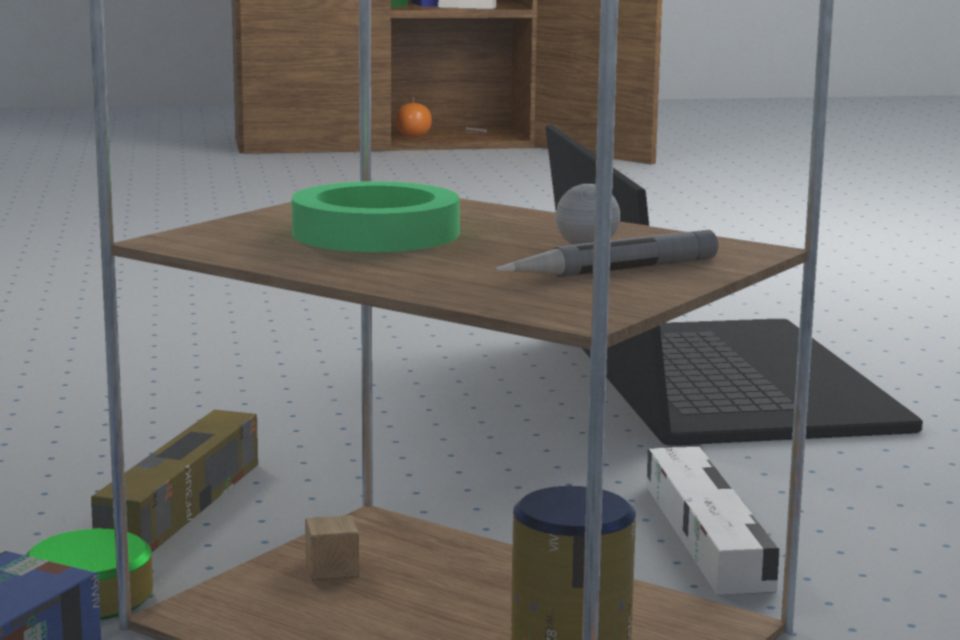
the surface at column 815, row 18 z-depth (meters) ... 3.65
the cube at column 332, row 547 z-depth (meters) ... 1.17
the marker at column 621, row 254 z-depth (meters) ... 0.99
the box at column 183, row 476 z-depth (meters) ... 1.28
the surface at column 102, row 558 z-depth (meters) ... 1.14
